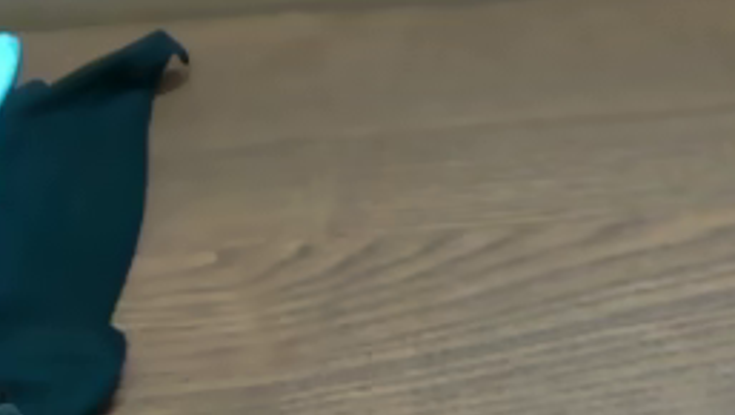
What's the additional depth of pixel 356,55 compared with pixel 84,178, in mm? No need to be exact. 109 mm
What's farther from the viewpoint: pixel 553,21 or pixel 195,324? pixel 553,21
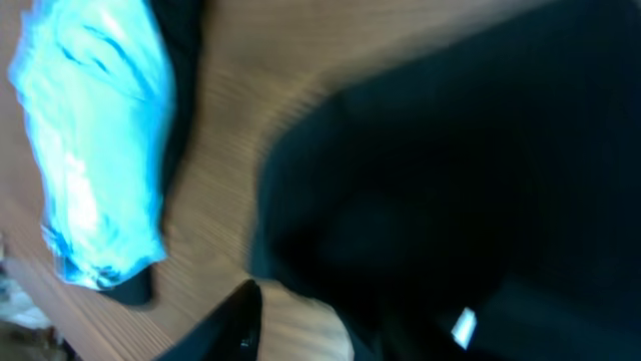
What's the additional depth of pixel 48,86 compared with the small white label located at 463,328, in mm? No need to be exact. 180 mm
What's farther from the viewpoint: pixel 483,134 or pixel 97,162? pixel 97,162
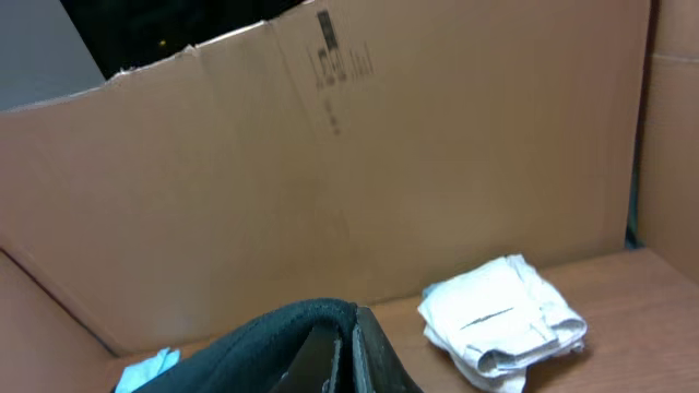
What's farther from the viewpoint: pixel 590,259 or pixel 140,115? pixel 590,259
